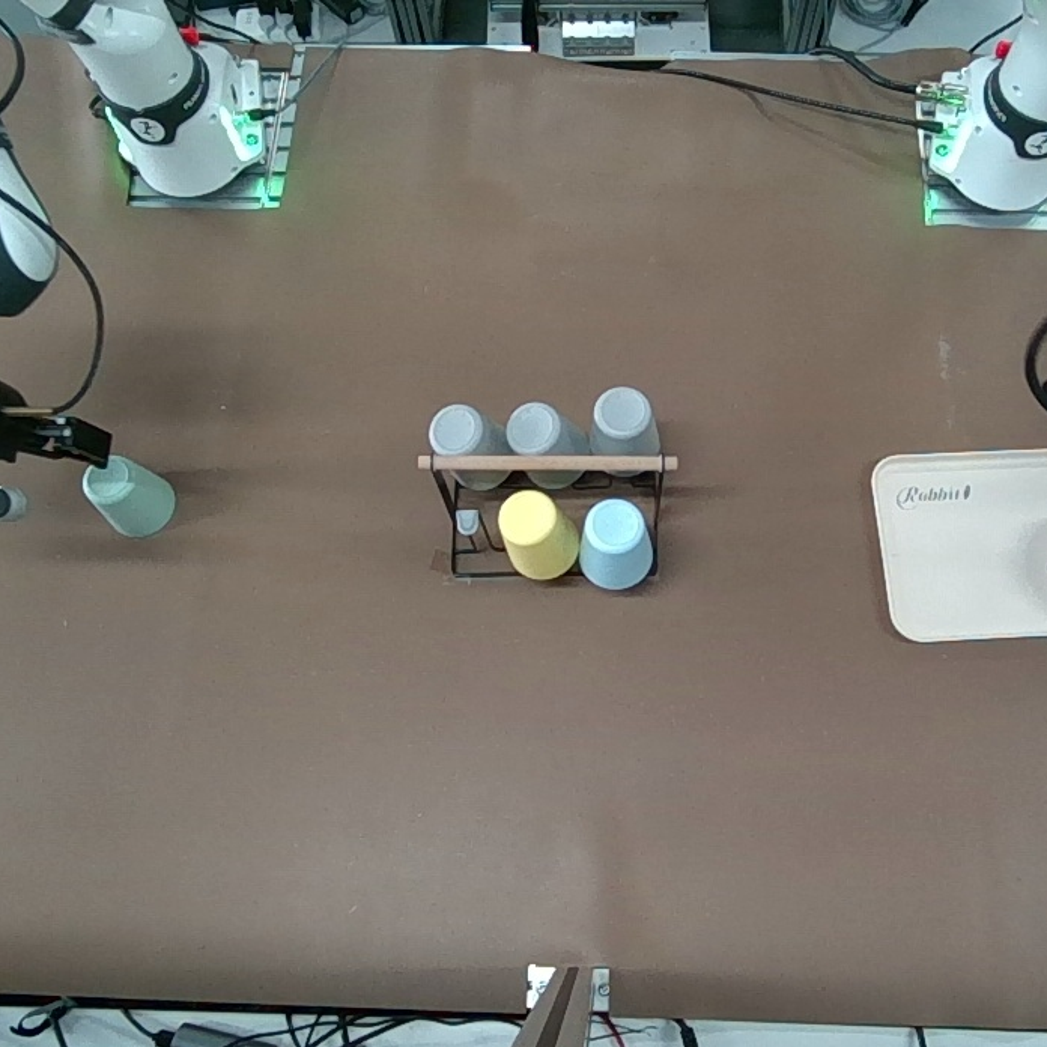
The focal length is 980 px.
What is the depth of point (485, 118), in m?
1.299
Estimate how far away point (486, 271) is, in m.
1.233
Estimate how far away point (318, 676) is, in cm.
107.0
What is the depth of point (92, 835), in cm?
101.4
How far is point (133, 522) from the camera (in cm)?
109.6
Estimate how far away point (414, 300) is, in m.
1.226
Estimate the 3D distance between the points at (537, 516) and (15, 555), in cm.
62.6
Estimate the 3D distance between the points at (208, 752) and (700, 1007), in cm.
56.9
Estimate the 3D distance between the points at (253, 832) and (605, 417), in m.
0.560
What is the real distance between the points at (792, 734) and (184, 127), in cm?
100.7
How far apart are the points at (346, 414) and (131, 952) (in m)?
0.618
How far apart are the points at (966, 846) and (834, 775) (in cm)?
14.9
